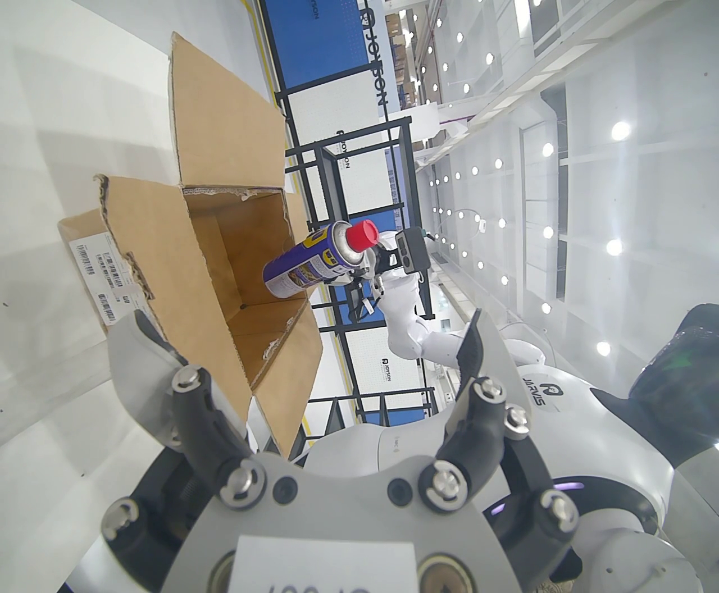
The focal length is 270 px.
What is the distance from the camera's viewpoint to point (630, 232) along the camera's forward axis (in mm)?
3473

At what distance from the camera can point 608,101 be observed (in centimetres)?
326.9

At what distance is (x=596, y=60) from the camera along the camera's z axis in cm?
322.0

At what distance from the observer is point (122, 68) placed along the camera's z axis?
1.167ft

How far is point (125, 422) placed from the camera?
312 millimetres

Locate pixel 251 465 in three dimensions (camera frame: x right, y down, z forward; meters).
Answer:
(-0.022, 0.039, 0.062)

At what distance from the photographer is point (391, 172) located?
3.023 metres

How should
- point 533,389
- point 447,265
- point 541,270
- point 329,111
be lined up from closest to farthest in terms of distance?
point 533,389 → point 329,111 → point 541,270 → point 447,265

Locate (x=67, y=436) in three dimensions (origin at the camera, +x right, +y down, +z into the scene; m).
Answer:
(-0.280, 0.136, 0.248)

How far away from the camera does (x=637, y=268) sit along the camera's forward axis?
3553 millimetres

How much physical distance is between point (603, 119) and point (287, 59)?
428.0 cm

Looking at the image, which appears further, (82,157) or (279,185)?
(279,185)

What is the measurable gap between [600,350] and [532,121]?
3872mm

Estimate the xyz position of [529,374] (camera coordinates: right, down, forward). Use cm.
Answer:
(34.6, 13.5, 48.7)

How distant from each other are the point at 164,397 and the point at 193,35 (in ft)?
8.054

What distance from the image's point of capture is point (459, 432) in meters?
0.074

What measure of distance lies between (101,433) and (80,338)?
10.9cm

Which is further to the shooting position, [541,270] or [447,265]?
[447,265]

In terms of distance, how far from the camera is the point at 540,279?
4.718 metres

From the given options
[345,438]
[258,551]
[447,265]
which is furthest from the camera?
[447,265]

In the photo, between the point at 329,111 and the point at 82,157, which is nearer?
the point at 82,157

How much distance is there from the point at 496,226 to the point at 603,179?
1.873 m

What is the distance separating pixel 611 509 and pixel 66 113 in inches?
32.04
